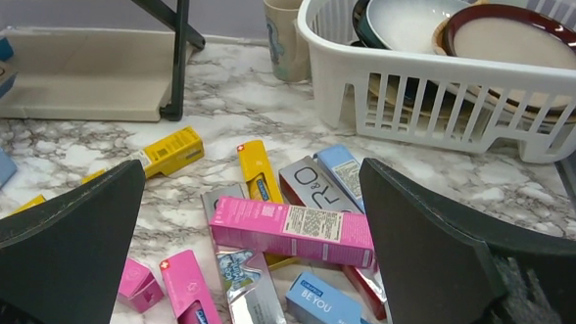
**Is the light blue carton seen at 335,160 left or right of the robot hand?**
right

**What is the depth value of the light blue carton seen at 335,160 in centimetres? Number only.**
48.6

